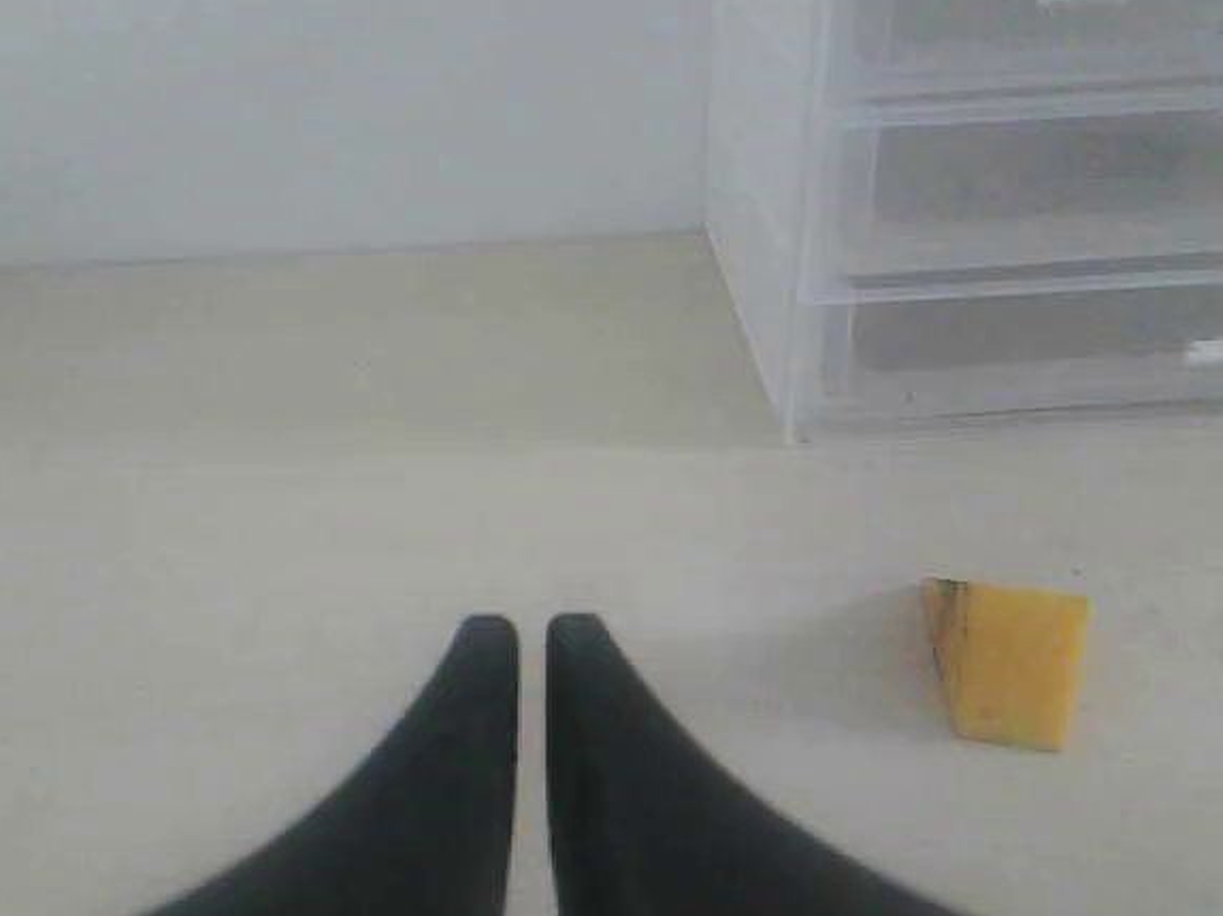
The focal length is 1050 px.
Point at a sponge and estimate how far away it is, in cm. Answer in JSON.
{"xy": [1010, 657], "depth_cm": 32.0}
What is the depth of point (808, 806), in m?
0.32
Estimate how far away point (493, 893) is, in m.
0.07
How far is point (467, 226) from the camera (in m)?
0.67
